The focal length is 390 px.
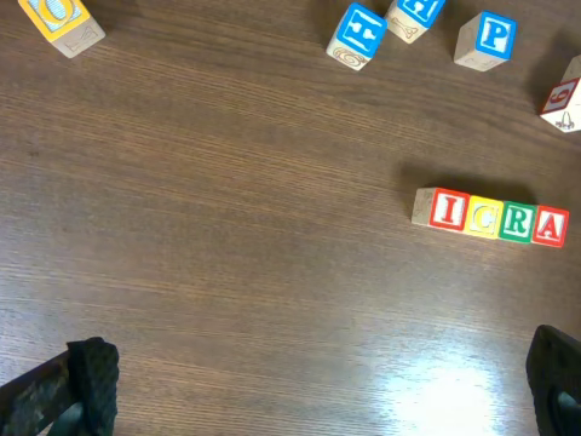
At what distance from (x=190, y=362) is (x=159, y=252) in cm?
8.7

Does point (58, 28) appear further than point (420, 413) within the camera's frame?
No

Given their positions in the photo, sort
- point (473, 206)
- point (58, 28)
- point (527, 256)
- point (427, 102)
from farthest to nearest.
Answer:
point (527, 256), point (427, 102), point (473, 206), point (58, 28)

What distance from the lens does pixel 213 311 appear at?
11.88 inches

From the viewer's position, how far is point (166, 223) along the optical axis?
0.293 meters

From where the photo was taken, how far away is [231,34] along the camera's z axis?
29.2 centimetres

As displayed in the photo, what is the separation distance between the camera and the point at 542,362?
0.081 meters

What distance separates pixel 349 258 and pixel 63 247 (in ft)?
0.689

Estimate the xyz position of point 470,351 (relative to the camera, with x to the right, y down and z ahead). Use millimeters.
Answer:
(157, 117, 334)

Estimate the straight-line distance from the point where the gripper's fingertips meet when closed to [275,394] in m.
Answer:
0.242

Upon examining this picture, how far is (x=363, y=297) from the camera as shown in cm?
31.8

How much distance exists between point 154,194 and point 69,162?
60 millimetres

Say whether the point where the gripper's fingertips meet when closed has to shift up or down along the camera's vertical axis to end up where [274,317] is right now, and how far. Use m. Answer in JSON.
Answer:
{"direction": "down", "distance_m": 0.044}

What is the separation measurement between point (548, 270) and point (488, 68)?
186 mm

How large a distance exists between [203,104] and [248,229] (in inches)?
3.85

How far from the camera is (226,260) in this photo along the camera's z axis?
301 mm

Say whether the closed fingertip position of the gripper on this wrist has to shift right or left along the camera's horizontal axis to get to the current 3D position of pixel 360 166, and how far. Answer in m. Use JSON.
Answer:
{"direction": "right", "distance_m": 0.052}

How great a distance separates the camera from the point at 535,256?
338 mm

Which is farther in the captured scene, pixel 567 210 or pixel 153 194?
pixel 567 210

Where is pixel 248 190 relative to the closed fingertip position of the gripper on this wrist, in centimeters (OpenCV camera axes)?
(-3.5, -5.4, 20.5)

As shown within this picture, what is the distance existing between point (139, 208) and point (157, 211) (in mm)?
13

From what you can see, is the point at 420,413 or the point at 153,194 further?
the point at 420,413

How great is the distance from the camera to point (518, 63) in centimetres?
32.6

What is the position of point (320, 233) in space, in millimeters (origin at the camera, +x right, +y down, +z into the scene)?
(24, 12, 310)

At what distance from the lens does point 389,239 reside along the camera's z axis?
1.043 feet

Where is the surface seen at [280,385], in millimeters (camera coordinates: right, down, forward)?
(-8, 133, 312)

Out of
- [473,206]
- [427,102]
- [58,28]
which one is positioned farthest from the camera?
[427,102]
